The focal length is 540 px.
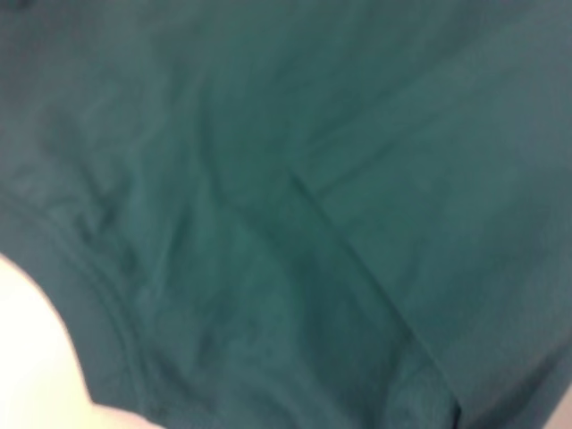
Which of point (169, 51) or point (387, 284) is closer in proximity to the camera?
point (387, 284)

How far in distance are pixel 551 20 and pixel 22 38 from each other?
277mm

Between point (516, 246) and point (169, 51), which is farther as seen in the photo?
point (169, 51)

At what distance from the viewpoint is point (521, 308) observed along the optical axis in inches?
8.23

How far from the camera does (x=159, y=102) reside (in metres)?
0.274

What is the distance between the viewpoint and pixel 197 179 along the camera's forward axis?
9.93 inches

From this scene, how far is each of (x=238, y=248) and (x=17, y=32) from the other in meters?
0.193

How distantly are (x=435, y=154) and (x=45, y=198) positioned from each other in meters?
0.186

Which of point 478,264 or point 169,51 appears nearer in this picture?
point 478,264

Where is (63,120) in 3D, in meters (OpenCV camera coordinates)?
(-0.117, -0.049, 0.281)

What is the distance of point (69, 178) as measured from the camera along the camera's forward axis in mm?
266

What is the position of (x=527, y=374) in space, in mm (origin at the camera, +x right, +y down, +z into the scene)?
(87, 59, 203)

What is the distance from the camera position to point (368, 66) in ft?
0.851

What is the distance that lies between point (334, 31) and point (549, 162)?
11.6 cm

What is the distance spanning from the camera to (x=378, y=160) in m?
0.241

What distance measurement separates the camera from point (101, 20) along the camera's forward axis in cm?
30.2

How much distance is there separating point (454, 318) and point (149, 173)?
152 millimetres

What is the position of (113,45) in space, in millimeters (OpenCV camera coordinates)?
(-96, -92, 293)

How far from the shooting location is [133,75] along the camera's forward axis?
283mm

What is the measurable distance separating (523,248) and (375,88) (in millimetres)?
97

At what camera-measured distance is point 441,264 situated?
220 millimetres
